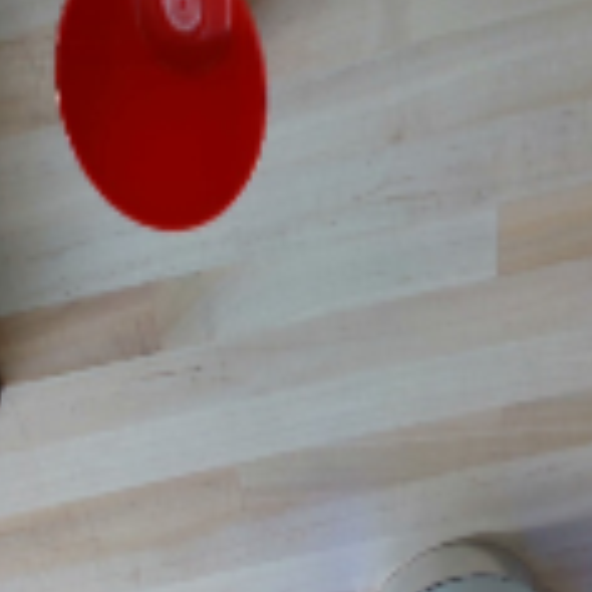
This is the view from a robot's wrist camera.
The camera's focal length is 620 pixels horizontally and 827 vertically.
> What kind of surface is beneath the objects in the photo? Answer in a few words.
A light wooden surface
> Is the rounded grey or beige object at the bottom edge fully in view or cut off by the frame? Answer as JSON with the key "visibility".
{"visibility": "cut off"}
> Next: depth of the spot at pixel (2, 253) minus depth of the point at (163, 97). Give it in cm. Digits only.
5.1
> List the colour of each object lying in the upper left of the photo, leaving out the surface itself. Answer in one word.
Red
